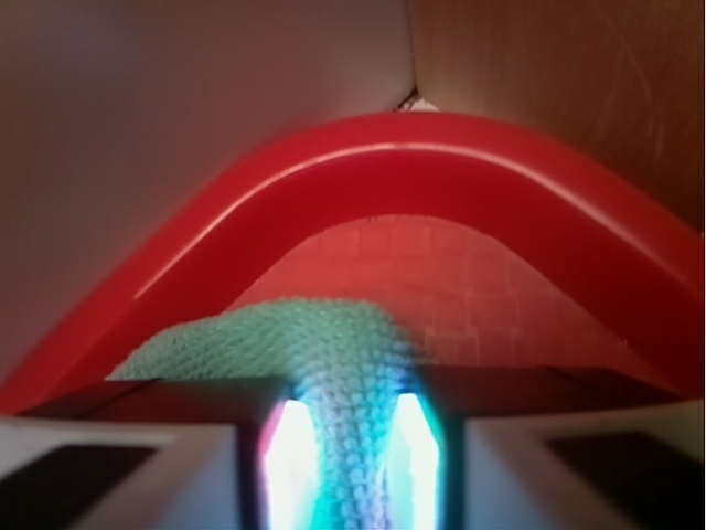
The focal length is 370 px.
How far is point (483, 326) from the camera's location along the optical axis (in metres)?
0.079

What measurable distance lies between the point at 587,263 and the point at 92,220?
0.103 meters

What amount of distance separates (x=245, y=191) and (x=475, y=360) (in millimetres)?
64

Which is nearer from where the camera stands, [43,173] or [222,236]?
[43,173]

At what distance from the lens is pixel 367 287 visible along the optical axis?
88mm

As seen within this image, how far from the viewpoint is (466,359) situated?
0.078 metres

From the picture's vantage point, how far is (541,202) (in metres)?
0.071

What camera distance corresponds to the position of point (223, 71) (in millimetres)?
73

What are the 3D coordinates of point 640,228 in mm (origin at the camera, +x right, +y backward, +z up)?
(54, -60, 7)

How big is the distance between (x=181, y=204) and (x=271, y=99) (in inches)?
1.29

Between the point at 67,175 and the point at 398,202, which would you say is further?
the point at 398,202

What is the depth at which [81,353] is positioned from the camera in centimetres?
7.9

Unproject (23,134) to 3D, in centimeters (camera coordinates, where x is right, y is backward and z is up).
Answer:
(-5.4, -5.8, 2.4)

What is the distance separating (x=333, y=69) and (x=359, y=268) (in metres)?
0.049

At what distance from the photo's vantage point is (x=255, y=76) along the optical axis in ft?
0.255

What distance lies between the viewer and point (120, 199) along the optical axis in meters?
0.077
